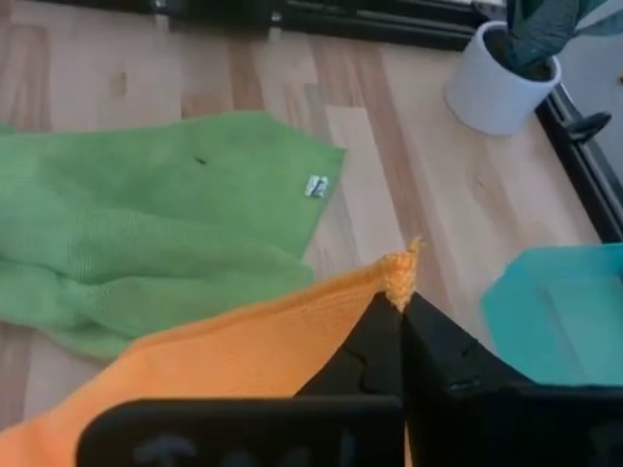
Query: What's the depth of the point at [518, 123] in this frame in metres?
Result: 0.446 metres
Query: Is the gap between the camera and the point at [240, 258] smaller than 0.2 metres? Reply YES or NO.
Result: NO
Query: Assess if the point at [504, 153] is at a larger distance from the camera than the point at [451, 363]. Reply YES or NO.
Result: YES
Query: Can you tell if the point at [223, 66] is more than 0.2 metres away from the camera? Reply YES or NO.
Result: YES
